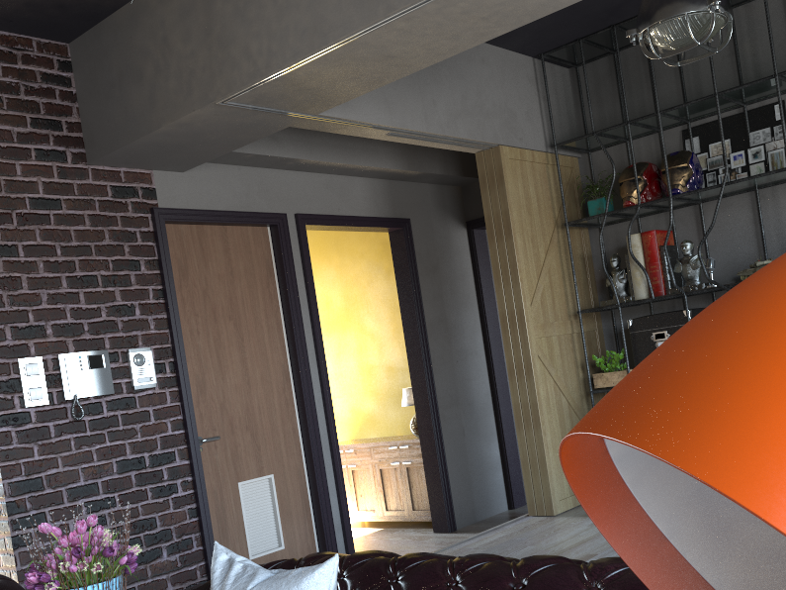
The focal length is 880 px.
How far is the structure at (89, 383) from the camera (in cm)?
485.5
